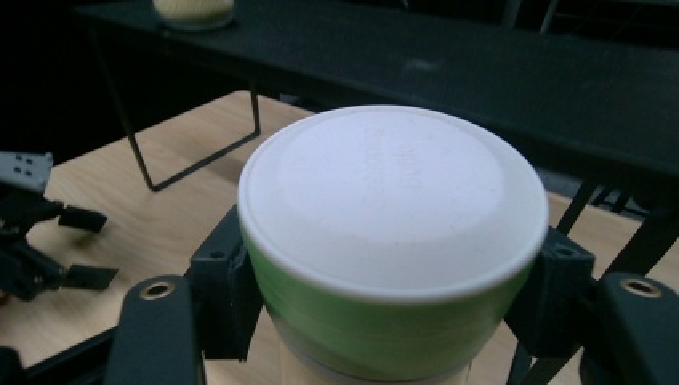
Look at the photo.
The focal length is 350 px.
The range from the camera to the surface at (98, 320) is 28.5 centimetres.
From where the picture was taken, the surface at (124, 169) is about 44.9 centimetres away.
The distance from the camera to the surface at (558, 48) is 22.7 centimetres.
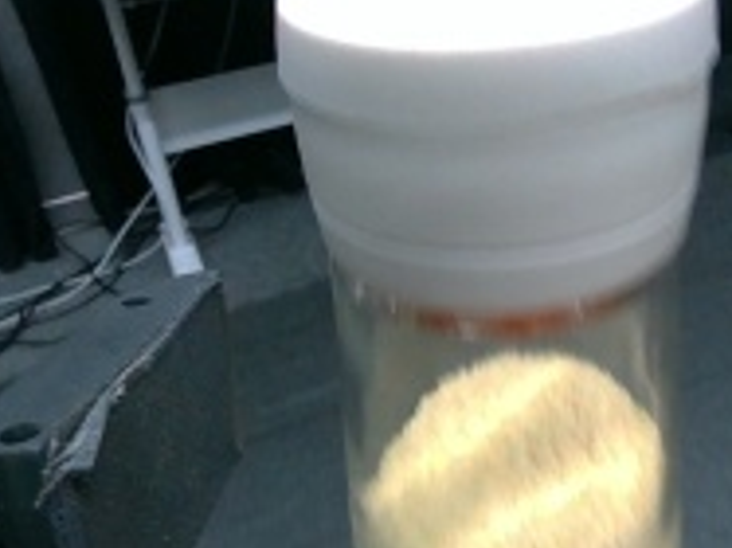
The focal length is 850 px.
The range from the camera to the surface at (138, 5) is 210.8 centimetres.
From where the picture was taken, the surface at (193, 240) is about 202.3 centimetres away.
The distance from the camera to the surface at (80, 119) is 222.2 centimetres.
